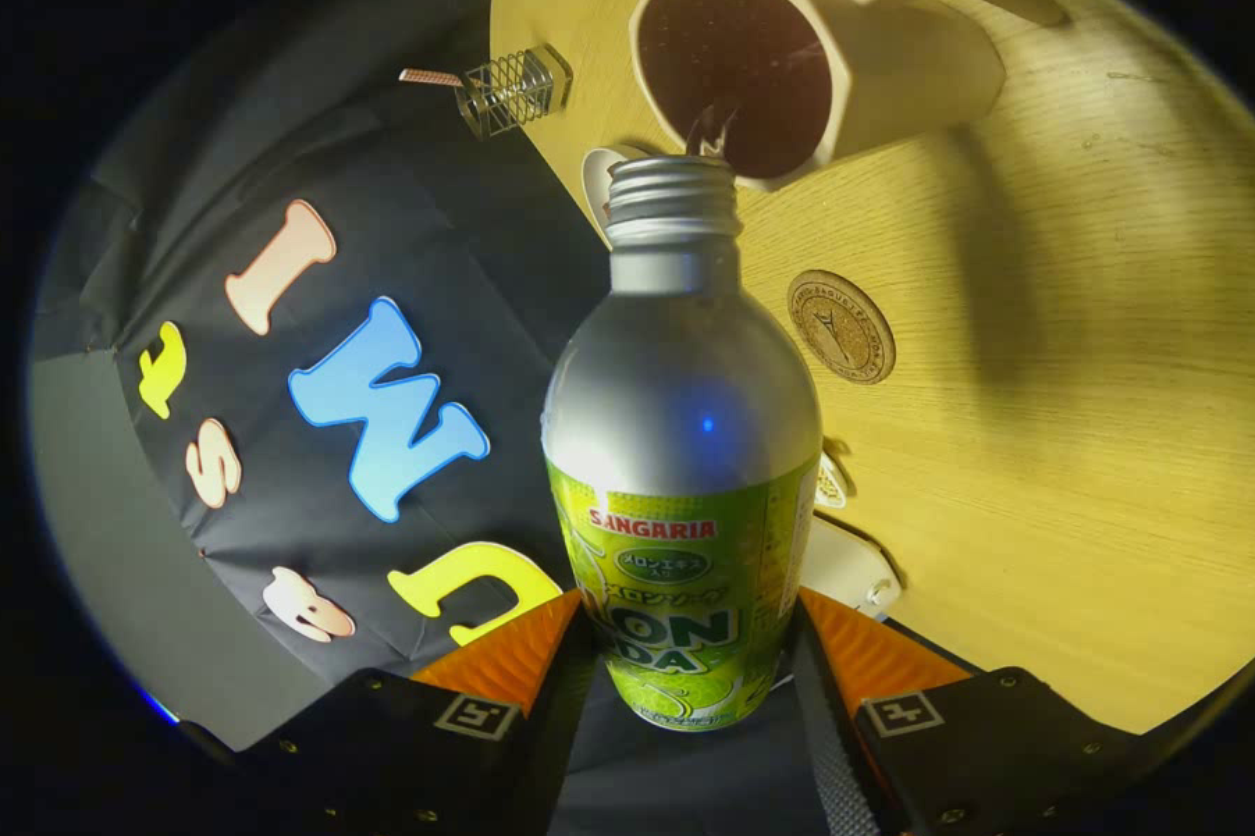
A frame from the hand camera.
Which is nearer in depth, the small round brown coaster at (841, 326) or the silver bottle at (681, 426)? the silver bottle
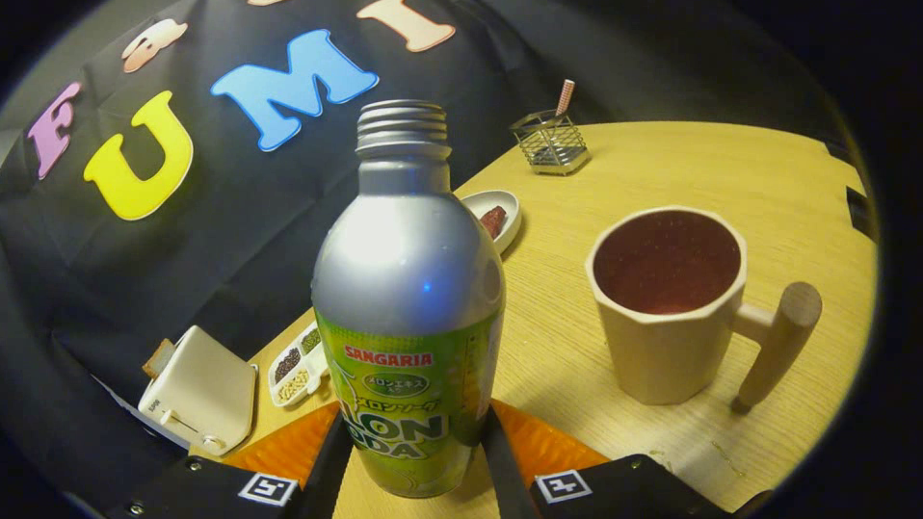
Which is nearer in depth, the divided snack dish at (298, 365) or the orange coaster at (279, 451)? the orange coaster
